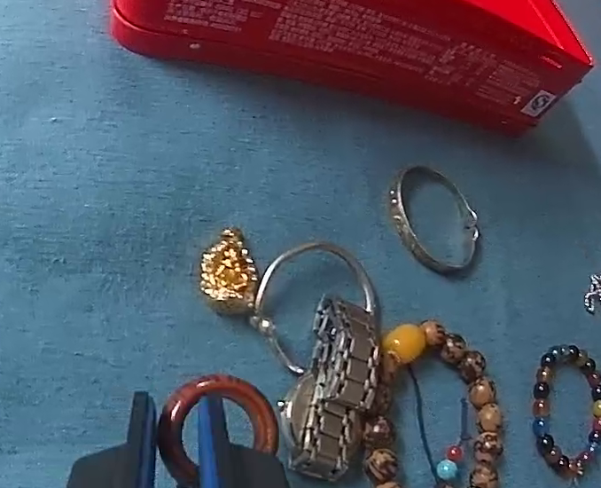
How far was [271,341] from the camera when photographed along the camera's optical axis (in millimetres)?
172

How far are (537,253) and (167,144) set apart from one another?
0.193m

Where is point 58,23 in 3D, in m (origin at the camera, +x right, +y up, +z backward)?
(-0.094, 0.092, -0.194)

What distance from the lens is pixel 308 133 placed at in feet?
0.737

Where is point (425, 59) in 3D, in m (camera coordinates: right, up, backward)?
(0.061, 0.085, -0.241)

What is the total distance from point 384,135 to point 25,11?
0.544 feet

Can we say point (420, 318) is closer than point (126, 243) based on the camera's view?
No

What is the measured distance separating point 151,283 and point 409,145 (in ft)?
0.480

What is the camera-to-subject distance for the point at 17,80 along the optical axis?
172mm

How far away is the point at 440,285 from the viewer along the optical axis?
221 mm

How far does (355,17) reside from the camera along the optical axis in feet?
0.696

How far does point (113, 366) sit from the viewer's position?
5.73 inches

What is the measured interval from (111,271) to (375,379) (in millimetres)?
90

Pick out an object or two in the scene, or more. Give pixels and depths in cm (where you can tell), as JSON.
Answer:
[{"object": "metal watch", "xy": [338, 389], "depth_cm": 16.4}, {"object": "dark red ring", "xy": [263, 420]}]

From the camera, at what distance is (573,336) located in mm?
255

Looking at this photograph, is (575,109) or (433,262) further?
(575,109)

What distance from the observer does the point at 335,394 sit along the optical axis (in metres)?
0.163

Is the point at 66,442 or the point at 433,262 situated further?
the point at 433,262
